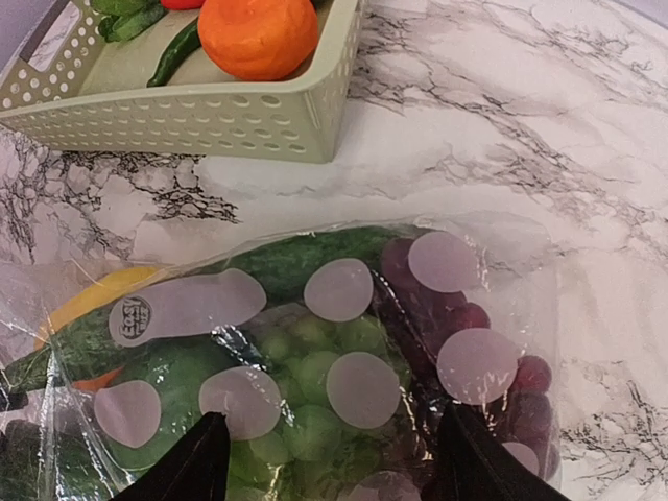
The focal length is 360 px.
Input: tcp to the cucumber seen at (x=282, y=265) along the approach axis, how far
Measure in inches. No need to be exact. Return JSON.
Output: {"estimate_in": 2}
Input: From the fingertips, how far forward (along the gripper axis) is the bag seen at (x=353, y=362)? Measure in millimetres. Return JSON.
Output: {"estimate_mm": 16}
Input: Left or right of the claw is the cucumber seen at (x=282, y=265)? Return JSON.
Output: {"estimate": "left"}
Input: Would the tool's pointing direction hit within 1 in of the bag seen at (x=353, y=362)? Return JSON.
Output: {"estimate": true}
